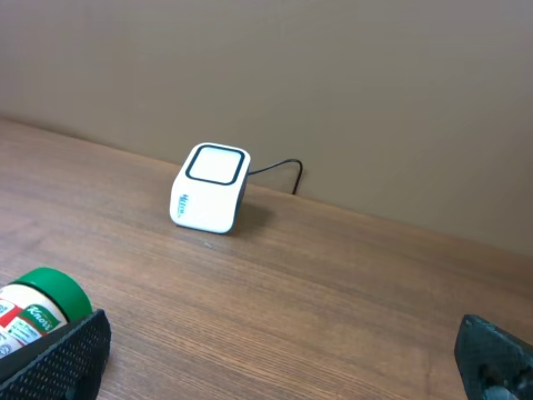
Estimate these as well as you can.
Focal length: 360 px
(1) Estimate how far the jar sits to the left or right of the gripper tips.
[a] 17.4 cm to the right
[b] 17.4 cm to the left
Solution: b
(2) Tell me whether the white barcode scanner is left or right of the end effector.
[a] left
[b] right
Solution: a
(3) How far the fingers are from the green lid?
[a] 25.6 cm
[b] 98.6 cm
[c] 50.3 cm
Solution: a
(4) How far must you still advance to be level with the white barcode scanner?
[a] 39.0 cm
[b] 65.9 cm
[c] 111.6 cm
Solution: a
